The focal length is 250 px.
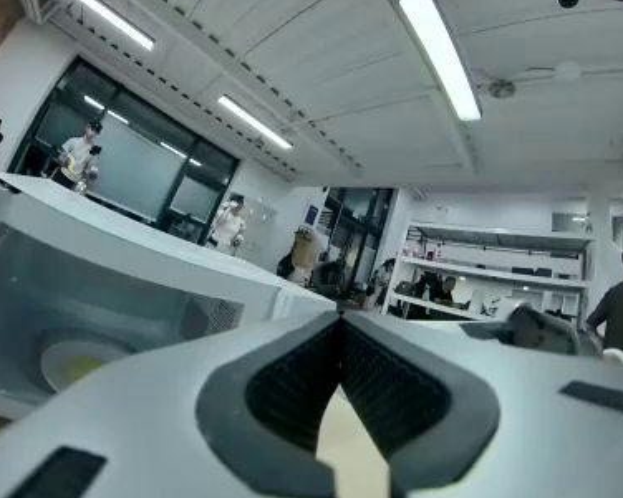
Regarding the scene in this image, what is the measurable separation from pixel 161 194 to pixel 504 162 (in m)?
4.628

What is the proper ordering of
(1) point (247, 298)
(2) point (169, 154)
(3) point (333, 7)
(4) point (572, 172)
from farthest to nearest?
(2) point (169, 154) > (4) point (572, 172) > (3) point (333, 7) > (1) point (247, 298)

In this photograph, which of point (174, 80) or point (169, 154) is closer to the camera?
point (174, 80)

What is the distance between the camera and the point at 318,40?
1619 millimetres

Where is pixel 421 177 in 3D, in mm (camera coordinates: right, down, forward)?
(1551, -970, 3195)

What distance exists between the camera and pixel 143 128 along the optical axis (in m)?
3.004

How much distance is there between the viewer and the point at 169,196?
349.4 cm

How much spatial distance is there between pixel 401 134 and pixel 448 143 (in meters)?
0.547

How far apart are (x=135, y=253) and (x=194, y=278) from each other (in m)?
0.073

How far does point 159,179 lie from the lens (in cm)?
335.1

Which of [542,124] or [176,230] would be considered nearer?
[542,124]

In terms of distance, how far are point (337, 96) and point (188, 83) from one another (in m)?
2.063

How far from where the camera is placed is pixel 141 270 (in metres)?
0.248

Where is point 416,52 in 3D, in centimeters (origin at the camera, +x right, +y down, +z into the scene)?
(71.7, -134.6, 128.4)

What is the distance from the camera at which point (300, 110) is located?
274.6cm

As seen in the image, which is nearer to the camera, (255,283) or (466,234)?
(255,283)

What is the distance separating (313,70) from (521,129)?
2119 millimetres

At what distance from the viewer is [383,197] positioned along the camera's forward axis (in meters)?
4.446

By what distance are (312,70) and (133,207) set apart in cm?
308.1

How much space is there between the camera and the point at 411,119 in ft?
7.277

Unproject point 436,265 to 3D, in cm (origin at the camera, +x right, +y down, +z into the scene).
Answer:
(135.5, 22.1, 256.8)

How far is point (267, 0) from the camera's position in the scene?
52.66 inches

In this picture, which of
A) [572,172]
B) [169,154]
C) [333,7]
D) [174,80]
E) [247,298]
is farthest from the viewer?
[169,154]
